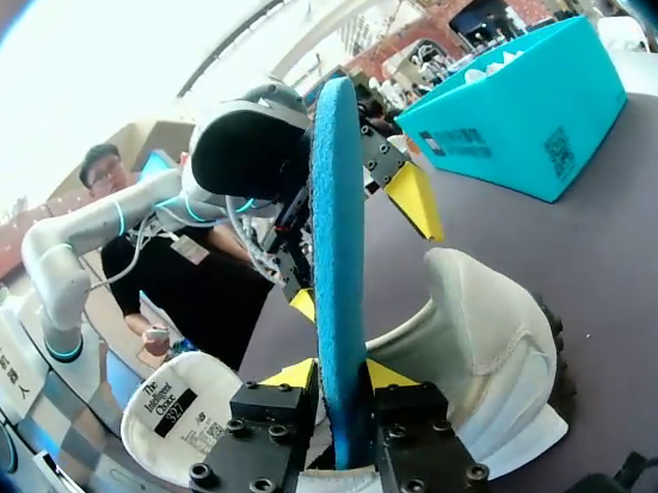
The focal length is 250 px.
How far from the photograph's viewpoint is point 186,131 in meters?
5.166

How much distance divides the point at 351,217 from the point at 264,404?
6.6cm

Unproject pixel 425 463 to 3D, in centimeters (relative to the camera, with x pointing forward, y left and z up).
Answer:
(4.2, -2.4, -5.5)

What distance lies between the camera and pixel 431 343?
10.8 cm

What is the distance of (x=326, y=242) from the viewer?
77mm

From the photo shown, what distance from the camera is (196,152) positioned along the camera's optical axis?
0.450 feet

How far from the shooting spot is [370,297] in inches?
13.53

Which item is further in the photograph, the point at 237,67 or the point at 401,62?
the point at 237,67

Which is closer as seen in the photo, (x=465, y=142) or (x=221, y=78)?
(x=465, y=142)

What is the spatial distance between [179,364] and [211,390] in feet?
0.080

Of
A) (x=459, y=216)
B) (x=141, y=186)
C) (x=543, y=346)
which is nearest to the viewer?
(x=543, y=346)

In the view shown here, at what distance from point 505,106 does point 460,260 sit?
184 millimetres

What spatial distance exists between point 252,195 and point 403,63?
6190mm

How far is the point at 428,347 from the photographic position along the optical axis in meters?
0.110

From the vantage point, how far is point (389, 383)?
0.263 ft

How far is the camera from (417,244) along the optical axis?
0.349 metres

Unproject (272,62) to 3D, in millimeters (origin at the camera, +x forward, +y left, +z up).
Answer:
(5543, 1613, 5188)
